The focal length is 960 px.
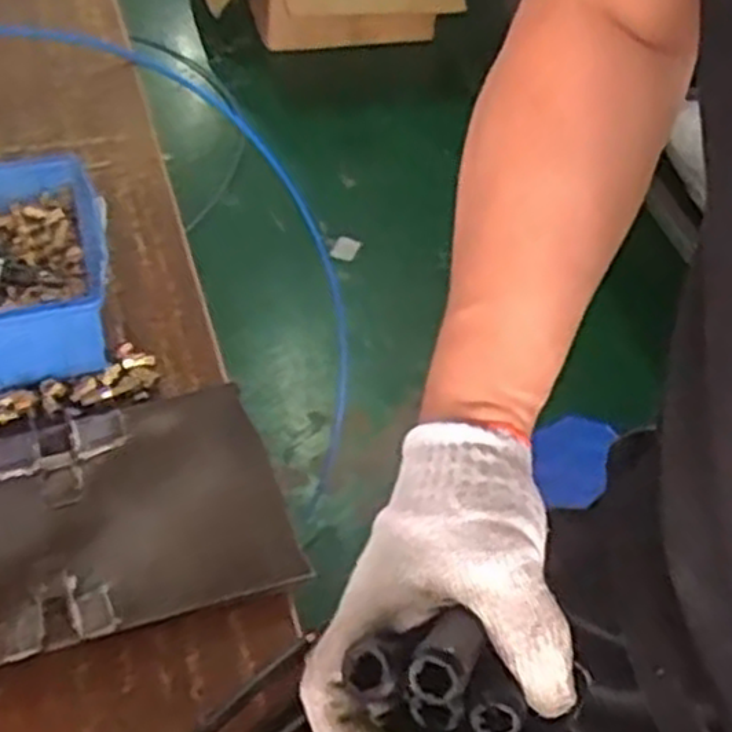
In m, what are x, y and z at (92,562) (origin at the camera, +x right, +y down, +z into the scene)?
(-0.183, 0.130, 0.648)

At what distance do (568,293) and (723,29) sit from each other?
166mm

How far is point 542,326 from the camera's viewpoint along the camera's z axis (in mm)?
447

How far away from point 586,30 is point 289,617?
1.363 feet

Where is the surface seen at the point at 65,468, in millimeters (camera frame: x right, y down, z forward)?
(-216, 73, 691)

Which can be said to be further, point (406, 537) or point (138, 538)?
point (138, 538)

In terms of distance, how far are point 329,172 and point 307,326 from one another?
0.388 m

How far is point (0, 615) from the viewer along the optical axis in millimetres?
622

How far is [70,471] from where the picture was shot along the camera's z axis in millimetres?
691

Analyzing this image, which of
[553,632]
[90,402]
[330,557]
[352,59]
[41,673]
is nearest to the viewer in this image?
[553,632]

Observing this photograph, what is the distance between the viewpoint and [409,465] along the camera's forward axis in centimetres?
43.1

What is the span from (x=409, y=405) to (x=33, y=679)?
1.249 meters

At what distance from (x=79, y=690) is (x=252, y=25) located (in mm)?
2221

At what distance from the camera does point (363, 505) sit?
1591 mm

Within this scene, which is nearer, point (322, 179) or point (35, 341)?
point (35, 341)

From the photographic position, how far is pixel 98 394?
75.6 centimetres

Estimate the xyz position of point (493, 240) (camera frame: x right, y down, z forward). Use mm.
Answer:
(60, -60, 453)

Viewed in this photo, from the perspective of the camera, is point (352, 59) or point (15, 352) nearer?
point (15, 352)

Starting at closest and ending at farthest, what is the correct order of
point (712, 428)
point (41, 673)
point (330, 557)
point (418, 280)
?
point (712, 428)
point (41, 673)
point (330, 557)
point (418, 280)

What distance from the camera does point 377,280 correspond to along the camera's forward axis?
1.999 m

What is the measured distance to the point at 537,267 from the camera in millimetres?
445

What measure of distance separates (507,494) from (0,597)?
0.385 metres

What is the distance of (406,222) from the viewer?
217.1 cm
